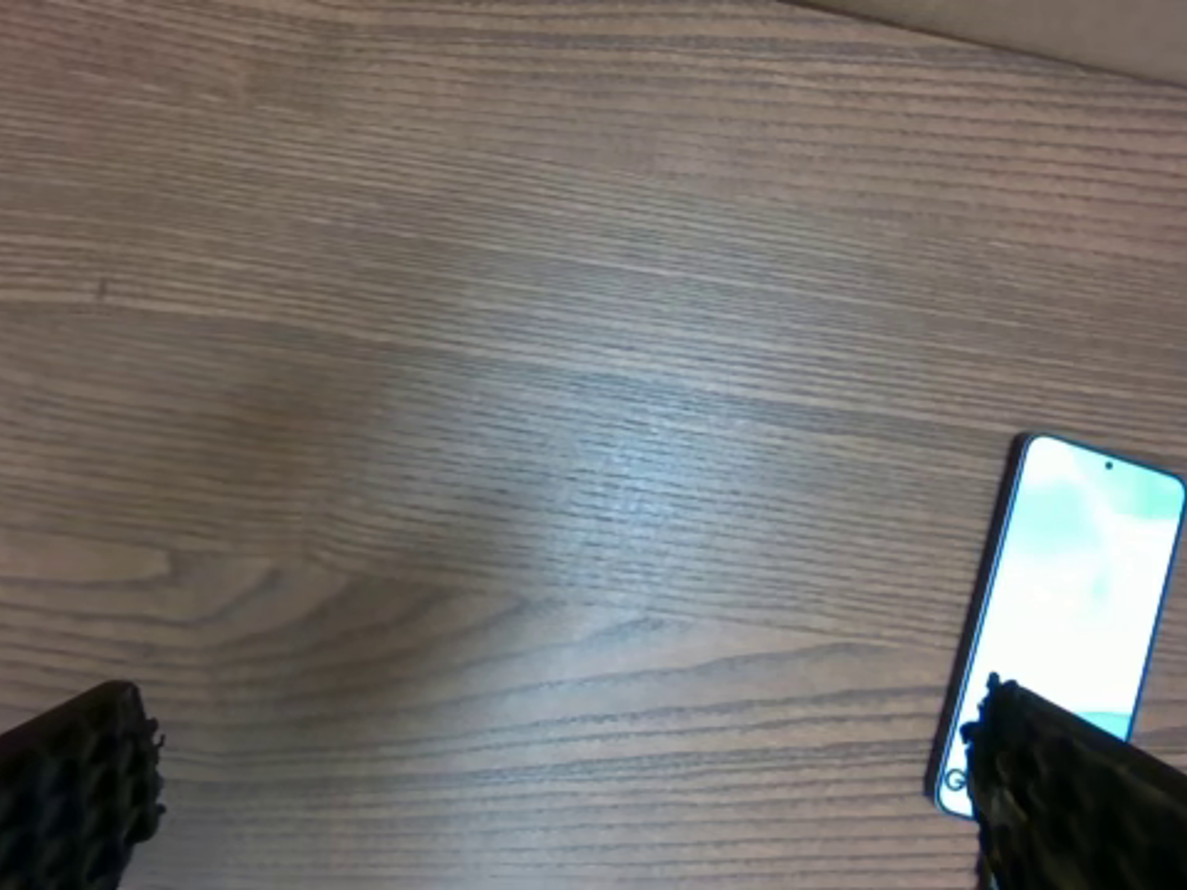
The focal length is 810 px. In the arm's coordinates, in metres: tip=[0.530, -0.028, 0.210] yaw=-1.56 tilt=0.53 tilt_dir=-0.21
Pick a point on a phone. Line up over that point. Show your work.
Phone: at (1079, 555)
Spot straight below the gripper: (466, 566)
Gap right in the picture ~ 0.248 m
Gap up in the picture ~ 0.004 m
Picture right, in the arm's axes = (cos(yaw), sin(yaw)) = (cos(-1.56), sin(-1.56)) = (0.011, -1.000)
Picture up, in the arm's axes = (-sin(yaw), cos(yaw)) = (1.000, 0.011)
Move = gap right * picture right + gap up * picture up = 0.248 * (0.011, -1.000) + 0.004 * (1.000, 0.011) = (0.007, -0.248) m
New position = tip + move = (0.530, -0.028) + (0.007, -0.248) = (0.537, -0.276) m
Length of the move = sqrt(0.007**2 + (-0.248)**2) = 0.248 m
Already lined up (within 0.02 m)? 0.248 >= 0.02, so no
